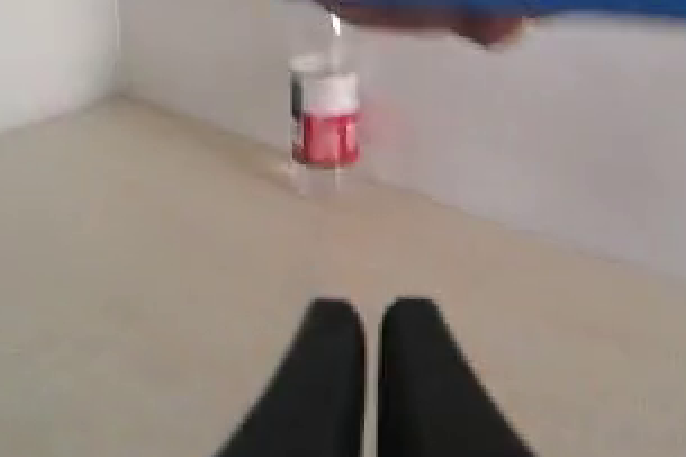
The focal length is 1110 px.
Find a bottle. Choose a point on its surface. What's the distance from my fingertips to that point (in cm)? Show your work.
Where the fingertips would meet: pixel (387, 374), depth ~ 12.0 cm
Bottle: pixel (322, 64), depth ~ 99.2 cm
Ahead = object depth - fingertip depth = 99.2 - 12.0 = 87.2 cm
Right of the fingertips ~ -6.2 cm
Down from the fingertips ~ -4.6 cm
Distance = sqrt(ahead**2 + right**2 + down**2) = sqrt(87.2**2 + (-6.2)**2 + (-4.6)**2) = 87.5 cm
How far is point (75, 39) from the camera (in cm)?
124.3
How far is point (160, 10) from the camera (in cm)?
121.0
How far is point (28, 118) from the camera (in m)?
1.218
